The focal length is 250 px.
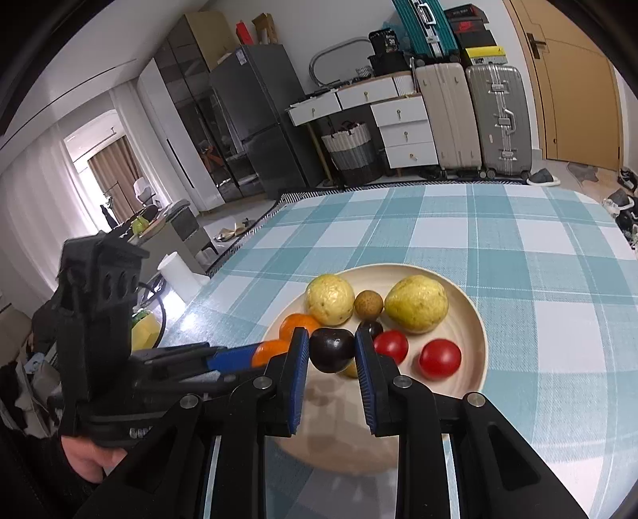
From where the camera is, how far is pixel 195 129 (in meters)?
2.136

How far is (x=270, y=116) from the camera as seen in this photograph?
5.314 feet

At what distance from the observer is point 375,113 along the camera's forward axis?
4.510ft

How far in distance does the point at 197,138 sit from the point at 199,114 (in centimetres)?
32.1

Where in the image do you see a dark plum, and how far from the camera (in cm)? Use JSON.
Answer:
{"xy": [331, 348], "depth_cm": 12.3}

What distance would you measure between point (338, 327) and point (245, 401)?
0.172 meters

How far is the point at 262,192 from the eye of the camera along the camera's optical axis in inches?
96.30

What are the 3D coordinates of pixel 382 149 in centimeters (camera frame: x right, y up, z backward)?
(39.4, 96.9, -166.9)

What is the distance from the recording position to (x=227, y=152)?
2.258 m

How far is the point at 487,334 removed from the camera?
6.99 inches

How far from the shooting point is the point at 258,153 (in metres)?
1.958

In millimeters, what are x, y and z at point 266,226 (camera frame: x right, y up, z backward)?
(-137, 106, -509)

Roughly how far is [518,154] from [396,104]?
855 millimetres

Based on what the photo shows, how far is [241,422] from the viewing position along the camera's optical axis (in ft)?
0.192

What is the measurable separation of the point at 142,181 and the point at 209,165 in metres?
1.463

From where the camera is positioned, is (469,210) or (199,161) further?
(199,161)

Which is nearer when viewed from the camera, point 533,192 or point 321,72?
point 533,192

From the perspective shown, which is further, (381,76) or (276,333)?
(381,76)
